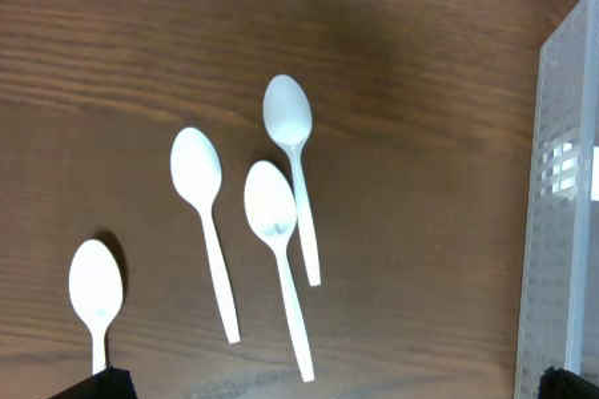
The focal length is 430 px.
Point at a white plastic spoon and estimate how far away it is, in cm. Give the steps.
Location: (93, 271)
Edges: (73, 308), (119, 305)
Size in pixels = √((119 − 73)² + (308 − 305)²) = 46 px
Physical size ≈ 3.2 cm
Distance from the camera = focal length × physical size ÷ size in pixels = 430 × 3.2 ÷ 46 = 29.9 cm
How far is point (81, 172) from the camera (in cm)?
32.9
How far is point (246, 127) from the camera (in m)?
0.340
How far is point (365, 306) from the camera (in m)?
0.335
